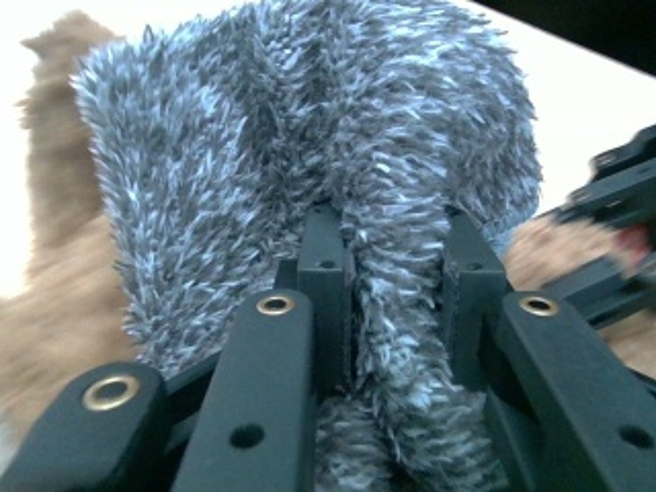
* **depth of the grey sweater at x=331, y=154:** 9.9 cm.
* **the spot at x=552, y=76 to the grey sweater at x=331, y=154 dist:** 29.8 cm.
* **the spot at x=208, y=66 z-depth:** 11.5 cm.
* **Distance (the spot at x=265, y=265, the spot at x=113, y=80):** 6.2 cm.
